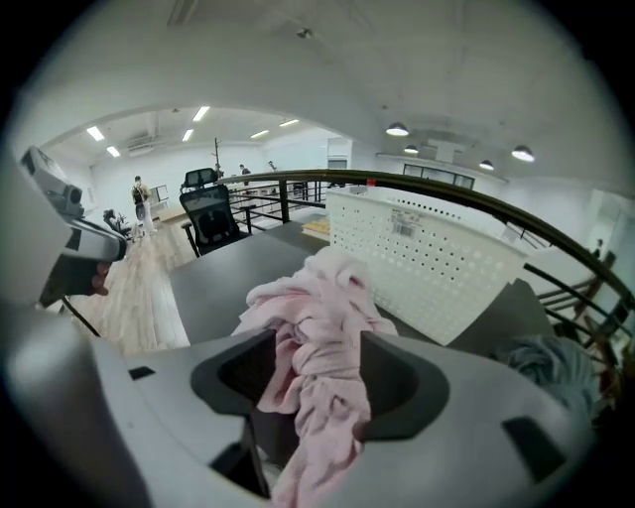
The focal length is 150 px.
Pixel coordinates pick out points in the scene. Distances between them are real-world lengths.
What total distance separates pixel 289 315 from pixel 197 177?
182.7 centimetres

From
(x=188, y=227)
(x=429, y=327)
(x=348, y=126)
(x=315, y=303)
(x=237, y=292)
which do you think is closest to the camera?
(x=315, y=303)

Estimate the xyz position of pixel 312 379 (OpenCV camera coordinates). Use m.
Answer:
(-0.007, 0.130, 0.131)

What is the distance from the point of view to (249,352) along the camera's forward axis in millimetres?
71

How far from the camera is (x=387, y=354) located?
7.0 centimetres

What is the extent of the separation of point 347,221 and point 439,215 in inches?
5.67

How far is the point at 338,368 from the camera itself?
133 mm

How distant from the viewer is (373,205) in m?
0.21

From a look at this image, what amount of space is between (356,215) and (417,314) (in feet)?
0.69

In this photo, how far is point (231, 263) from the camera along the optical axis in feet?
1.43

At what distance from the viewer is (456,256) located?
159 millimetres

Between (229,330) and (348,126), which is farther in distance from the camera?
(348,126)

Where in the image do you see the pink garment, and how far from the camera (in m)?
[317, 328], 0.145 m

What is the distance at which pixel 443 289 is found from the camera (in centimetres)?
18.9

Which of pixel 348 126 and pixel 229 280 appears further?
pixel 348 126

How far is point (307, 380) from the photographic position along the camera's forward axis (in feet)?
0.43

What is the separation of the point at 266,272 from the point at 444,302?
0.41m

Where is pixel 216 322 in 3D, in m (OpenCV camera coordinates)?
(-0.205, 0.133, 0.252)
